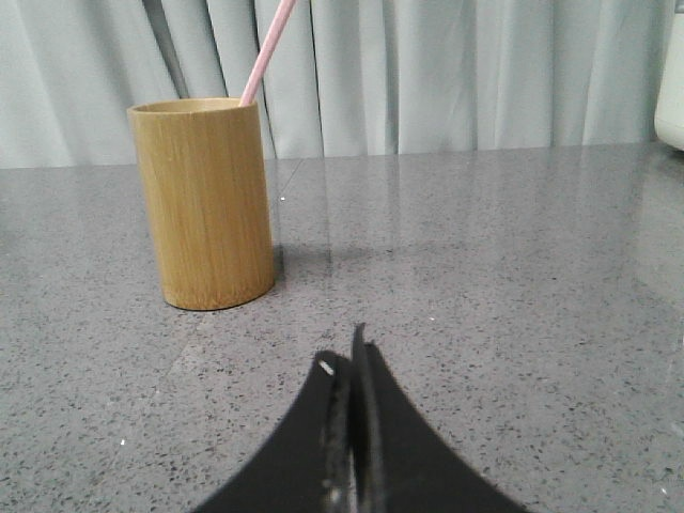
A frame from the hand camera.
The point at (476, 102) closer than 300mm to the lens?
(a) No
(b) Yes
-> a
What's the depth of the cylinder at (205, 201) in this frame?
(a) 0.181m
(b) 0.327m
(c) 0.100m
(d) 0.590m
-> b
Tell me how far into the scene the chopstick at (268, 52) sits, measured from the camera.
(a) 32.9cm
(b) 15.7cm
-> a
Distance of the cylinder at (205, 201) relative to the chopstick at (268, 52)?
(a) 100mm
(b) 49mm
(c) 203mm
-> a
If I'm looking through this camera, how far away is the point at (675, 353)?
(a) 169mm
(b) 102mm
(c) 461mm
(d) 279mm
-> d
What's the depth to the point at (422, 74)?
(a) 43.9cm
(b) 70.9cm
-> b
